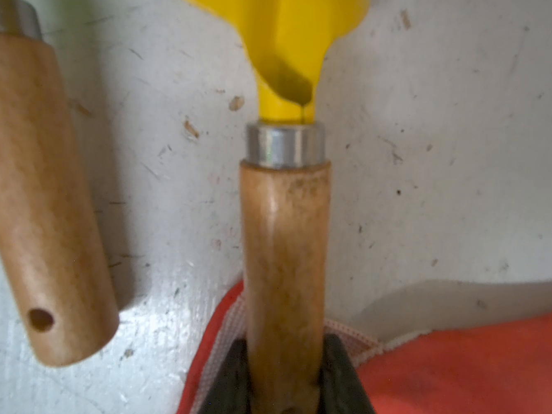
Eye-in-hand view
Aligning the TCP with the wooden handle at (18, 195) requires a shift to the left.
